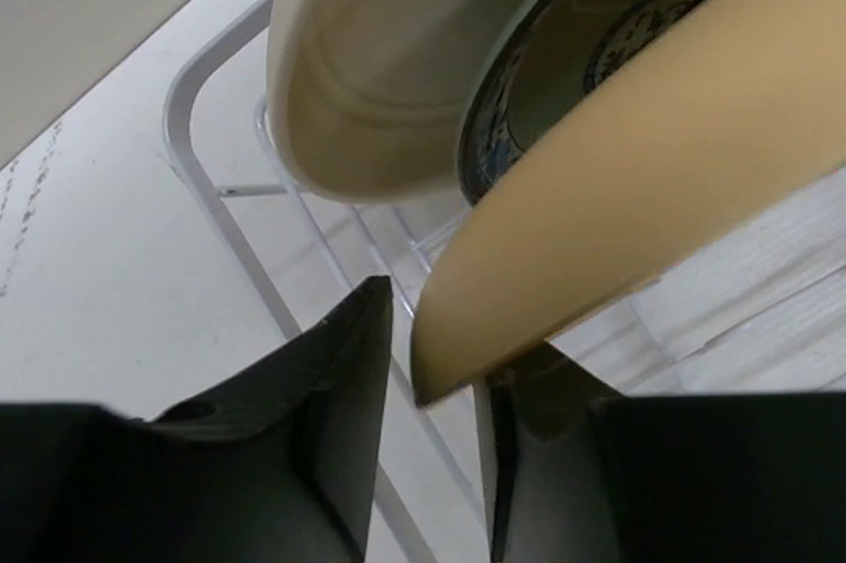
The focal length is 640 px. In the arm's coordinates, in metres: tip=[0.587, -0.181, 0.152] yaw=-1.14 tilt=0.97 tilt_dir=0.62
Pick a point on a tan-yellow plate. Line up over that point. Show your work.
Tan-yellow plate: pixel (835, 43)
Going straight down, the gripper lands at: (518, 277)
Gap right in the image ≈ 0.067 m
Gap up in the image ≈ 0.029 m
Image right, in the arm's axes = (cos(yaw), sin(yaw)) = (cos(-1.14), sin(-1.14)) = (0.418, -0.909)
Image up, in the arm's axes = (-sin(yaw), cos(yaw)) = (0.909, 0.418)
Move = gap right × image right + gap up × image up = 0.067 × (0.418, -0.909) + 0.029 × (0.909, 0.418) = (0.054, -0.049) m
Goal = tip + move = (0.587, -0.181) + (0.054, -0.049) = (0.641, -0.230) m
Length of the move = √(0.054² + (-0.049)²) = 0.073 m
Lined up before the move (within 0.02 m)? 0.073 ≥ 0.02, so no
